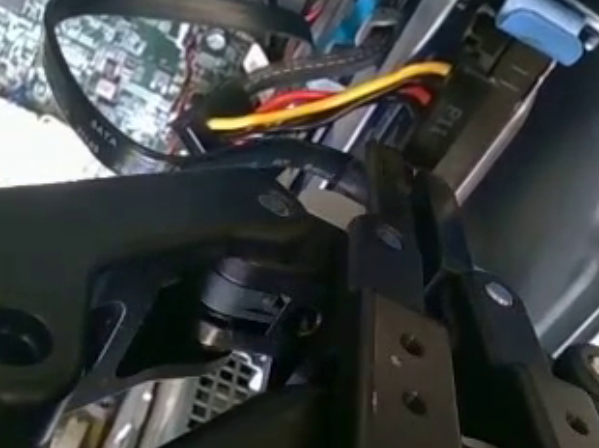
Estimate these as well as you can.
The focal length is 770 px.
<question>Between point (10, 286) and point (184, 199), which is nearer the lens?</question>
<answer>point (10, 286)</answer>
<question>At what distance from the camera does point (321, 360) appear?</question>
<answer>roughly 0.098 m</answer>
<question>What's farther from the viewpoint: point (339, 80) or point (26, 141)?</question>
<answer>point (26, 141)</answer>
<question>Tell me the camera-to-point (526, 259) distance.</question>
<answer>roughly 0.218 m</answer>
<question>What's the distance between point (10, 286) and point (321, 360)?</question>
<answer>roughly 0.039 m</answer>
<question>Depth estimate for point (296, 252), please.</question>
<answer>roughly 0.109 m</answer>
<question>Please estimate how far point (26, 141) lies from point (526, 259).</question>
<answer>roughly 0.208 m</answer>
